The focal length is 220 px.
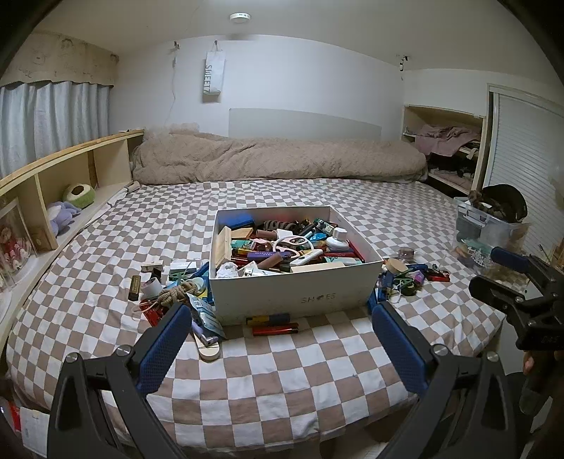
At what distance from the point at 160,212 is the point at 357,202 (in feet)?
2.756

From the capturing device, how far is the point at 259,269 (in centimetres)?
37.5

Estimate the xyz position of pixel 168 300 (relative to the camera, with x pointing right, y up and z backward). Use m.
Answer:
(-0.201, -0.106, -0.343)

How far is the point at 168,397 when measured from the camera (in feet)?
0.700

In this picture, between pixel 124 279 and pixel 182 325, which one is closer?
pixel 182 325

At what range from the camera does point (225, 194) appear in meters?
0.939

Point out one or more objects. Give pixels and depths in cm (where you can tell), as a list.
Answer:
- round ceiling light (239, 16)
- checked bed (282, 370): 28.5 cm

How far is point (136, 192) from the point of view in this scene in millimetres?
879

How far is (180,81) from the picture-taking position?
1.009 m

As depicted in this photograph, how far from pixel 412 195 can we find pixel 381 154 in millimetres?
367

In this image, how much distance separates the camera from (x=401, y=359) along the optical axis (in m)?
0.072

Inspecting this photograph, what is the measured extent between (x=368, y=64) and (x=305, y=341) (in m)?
1.863

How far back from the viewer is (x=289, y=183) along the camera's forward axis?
3.737 ft

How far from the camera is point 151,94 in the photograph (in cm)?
99.7

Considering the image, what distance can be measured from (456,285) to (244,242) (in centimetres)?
57.4

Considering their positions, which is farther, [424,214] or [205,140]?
[205,140]

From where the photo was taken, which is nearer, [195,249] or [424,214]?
[195,249]

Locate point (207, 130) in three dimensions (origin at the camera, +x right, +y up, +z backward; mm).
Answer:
(-479, 731, -1237)
